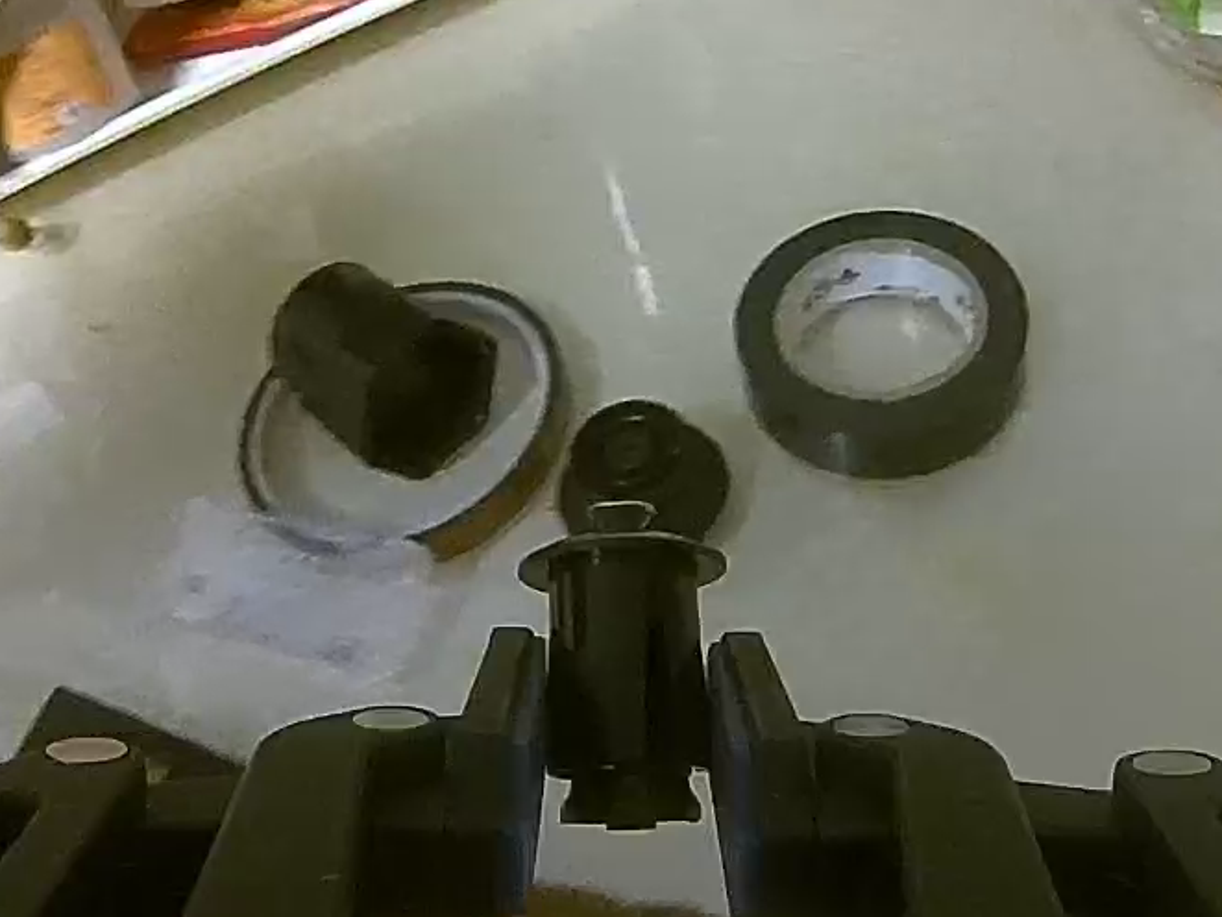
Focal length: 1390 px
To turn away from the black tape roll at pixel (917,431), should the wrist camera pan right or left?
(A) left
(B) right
(A) left
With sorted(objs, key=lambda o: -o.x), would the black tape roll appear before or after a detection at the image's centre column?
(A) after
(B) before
(B) before
